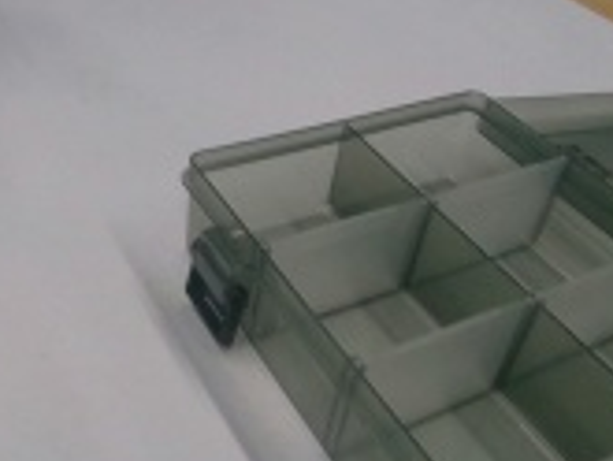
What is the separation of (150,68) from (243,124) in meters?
0.062

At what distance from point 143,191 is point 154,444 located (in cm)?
11.8

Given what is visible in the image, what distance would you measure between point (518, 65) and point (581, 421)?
0.836 ft

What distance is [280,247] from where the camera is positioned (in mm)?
244

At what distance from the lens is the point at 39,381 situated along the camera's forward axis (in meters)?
0.239

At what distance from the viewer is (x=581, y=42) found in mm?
478

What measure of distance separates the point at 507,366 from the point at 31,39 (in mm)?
279

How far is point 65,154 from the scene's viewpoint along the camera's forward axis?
32.6cm

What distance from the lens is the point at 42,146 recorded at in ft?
1.077

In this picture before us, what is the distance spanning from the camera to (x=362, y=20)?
0.462 m

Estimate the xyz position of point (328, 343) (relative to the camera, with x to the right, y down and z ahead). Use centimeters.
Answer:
(0.5, 3.0, 21.6)

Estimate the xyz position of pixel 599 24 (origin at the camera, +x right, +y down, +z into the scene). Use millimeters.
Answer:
(172, -122, 499)

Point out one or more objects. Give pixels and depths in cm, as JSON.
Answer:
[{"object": "box", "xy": [455, 276], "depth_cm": 26.8}]

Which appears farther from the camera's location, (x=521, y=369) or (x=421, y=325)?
(x=421, y=325)

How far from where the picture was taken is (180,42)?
1.351 feet

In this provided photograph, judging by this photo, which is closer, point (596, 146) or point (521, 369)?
point (521, 369)

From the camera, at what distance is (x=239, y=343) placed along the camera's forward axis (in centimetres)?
26.4

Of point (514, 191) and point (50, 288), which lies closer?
point (50, 288)
